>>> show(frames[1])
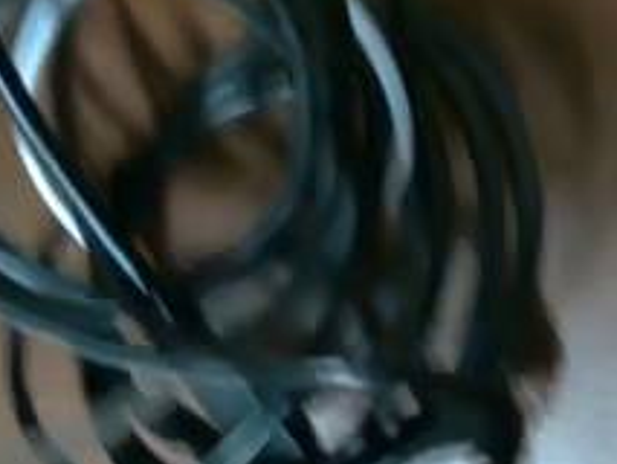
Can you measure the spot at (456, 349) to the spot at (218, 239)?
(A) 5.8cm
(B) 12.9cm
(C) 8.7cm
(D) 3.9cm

A

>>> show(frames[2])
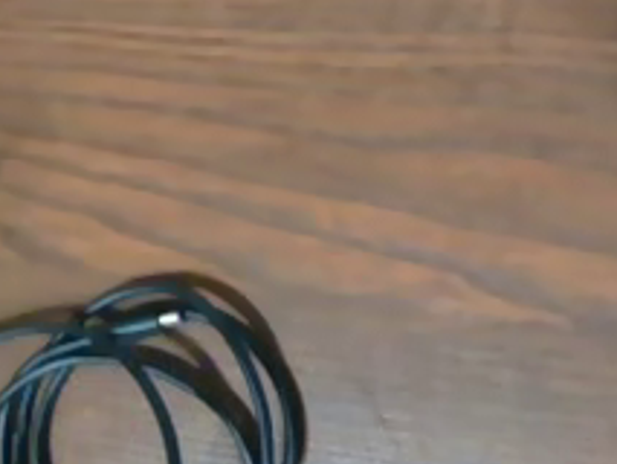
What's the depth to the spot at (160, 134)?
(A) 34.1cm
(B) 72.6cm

A

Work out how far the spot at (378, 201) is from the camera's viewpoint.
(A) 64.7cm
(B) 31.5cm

B

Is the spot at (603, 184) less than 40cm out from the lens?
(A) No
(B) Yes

B

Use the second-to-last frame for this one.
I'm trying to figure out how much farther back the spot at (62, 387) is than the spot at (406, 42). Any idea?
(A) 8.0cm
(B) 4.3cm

B

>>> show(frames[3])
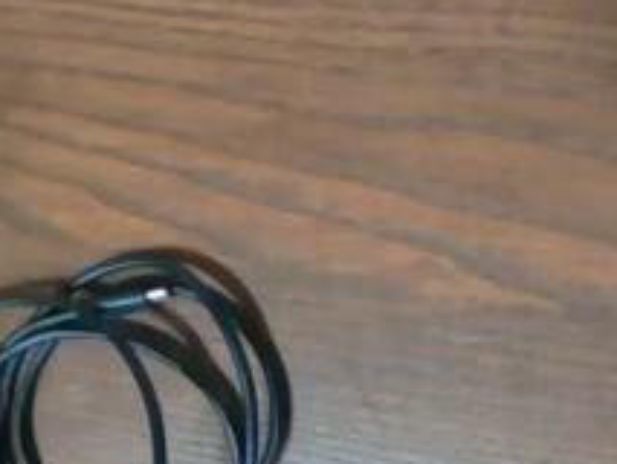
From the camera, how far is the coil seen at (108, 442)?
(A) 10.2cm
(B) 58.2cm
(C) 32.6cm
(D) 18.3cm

C

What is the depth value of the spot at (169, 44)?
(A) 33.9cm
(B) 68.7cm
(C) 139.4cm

A

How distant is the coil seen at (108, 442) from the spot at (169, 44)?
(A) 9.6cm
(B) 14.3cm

B

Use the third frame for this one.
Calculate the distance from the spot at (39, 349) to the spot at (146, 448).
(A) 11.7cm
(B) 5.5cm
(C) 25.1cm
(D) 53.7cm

B

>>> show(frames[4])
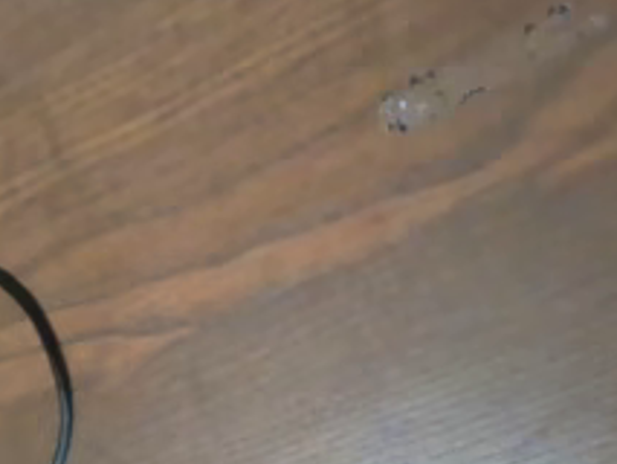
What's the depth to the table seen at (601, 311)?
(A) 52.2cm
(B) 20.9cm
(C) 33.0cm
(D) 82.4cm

C

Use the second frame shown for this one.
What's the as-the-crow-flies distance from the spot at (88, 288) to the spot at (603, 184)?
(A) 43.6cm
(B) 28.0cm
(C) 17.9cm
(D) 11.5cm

C

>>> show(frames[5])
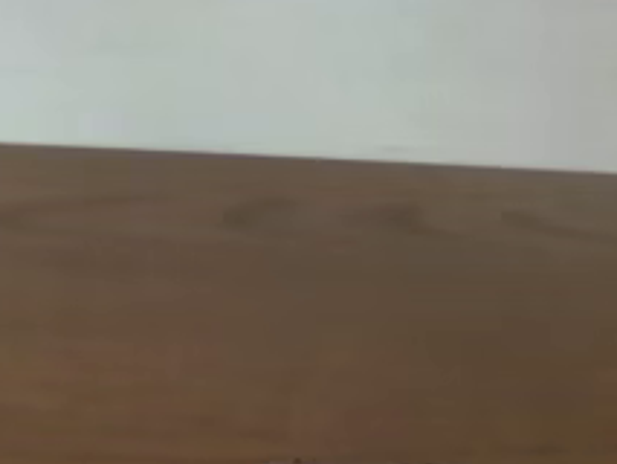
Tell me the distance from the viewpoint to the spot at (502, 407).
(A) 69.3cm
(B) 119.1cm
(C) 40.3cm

C

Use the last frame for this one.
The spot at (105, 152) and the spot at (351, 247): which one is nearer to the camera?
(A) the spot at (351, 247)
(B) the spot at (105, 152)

A

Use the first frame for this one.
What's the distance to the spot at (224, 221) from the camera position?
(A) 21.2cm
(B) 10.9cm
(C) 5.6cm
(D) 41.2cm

A

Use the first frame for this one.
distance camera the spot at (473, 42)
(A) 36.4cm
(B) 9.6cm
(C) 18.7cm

C

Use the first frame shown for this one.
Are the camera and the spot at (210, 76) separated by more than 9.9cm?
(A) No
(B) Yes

B

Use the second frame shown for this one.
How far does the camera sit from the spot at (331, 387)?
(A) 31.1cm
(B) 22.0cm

A

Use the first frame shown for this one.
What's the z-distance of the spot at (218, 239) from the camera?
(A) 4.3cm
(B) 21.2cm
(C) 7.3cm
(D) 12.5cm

B

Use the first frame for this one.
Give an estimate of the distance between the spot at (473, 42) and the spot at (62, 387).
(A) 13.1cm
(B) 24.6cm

A

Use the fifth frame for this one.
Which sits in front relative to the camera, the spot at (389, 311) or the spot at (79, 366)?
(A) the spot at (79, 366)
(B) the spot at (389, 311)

A

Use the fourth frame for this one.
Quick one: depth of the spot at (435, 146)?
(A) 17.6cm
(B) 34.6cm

B

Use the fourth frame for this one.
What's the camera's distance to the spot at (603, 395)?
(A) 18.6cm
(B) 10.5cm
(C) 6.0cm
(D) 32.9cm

D

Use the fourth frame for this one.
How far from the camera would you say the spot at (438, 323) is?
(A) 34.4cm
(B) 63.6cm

A

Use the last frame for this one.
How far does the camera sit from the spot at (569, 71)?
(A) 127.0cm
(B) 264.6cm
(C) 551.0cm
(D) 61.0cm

D

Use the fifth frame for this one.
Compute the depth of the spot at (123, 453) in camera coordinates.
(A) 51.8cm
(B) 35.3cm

B

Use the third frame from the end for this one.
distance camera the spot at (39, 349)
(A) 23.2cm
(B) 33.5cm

B

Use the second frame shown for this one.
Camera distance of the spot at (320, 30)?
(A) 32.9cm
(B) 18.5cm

A

